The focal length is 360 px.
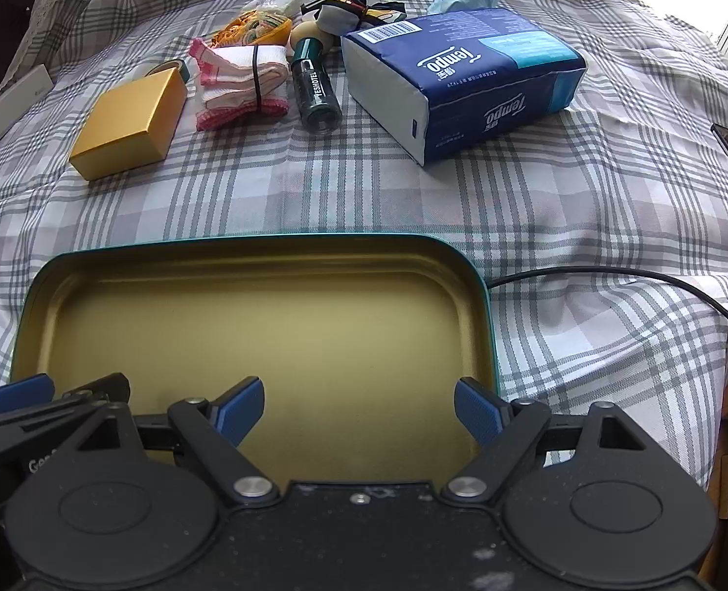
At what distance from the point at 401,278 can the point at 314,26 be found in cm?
23.8

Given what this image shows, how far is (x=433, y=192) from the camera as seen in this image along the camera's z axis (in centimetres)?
22.3

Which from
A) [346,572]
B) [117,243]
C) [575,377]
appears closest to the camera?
[346,572]

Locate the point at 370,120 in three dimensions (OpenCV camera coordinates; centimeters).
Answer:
(0.5, -12.9, 24.7)

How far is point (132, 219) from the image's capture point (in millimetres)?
225

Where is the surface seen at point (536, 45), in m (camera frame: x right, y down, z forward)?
(0.126, -0.182, 0.198)

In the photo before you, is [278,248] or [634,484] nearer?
[634,484]

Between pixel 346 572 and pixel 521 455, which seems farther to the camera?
pixel 521 455

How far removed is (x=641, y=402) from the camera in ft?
0.495

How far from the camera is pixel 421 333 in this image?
20.0cm

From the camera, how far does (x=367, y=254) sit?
210 millimetres

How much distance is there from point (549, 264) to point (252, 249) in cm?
18.5

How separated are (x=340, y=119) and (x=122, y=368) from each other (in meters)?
0.221

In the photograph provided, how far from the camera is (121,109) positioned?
22.3 centimetres

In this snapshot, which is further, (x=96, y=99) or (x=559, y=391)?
(x=96, y=99)

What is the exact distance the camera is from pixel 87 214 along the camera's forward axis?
22.9 cm

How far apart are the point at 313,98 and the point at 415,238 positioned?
123 mm

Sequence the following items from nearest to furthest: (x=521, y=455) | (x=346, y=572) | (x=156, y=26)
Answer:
1. (x=346, y=572)
2. (x=521, y=455)
3. (x=156, y=26)

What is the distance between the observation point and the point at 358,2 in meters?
0.239

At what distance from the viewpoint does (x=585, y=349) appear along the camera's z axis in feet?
0.599

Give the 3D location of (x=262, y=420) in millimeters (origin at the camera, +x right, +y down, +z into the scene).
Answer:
(-55, 68, 185)

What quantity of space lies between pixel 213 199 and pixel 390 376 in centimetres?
16.2

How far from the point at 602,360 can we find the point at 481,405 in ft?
0.390
